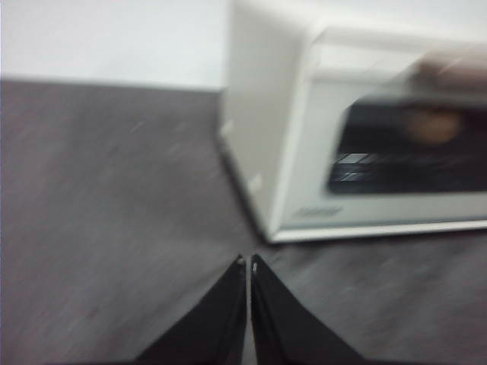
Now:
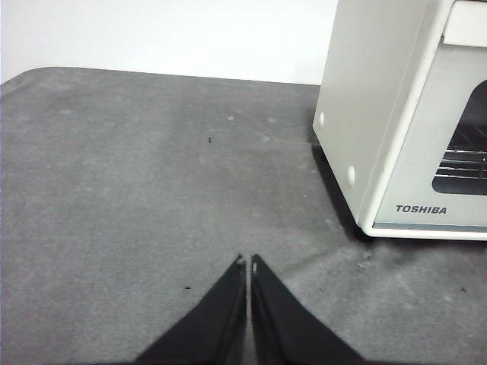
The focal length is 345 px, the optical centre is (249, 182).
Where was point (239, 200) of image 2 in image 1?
[150, 212]
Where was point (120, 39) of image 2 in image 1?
[8, 39]
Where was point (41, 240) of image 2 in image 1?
out of view
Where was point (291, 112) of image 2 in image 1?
[201, 119]
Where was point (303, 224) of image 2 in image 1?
[216, 232]
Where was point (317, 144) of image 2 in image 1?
[226, 151]
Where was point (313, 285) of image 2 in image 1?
hidden
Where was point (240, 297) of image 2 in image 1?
on the gripper
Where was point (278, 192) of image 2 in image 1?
[190, 201]
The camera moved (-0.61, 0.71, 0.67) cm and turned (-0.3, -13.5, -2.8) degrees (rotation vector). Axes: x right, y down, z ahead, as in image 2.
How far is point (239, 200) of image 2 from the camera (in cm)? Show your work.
In image 1: (150, 212)
Lens distortion: small
With the camera's turn undone = (150, 212) rotated by (0.3, 13.5, 2.8) degrees = (233, 206)
Shift in x = 233 − 239 = -6 px, too small to triangulate
Depth by eye ≈ 34.9 cm
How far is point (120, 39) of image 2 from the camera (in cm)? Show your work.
In image 1: (8, 39)
Lens distortion: small
With the camera's turn undone = (8, 39) rotated by (0.3, 13.5, 2.8) degrees = (119, 45)
Shift in y = 45 − 39 = 6 px, too small to triangulate
Depth by eye ≈ 63.4 cm
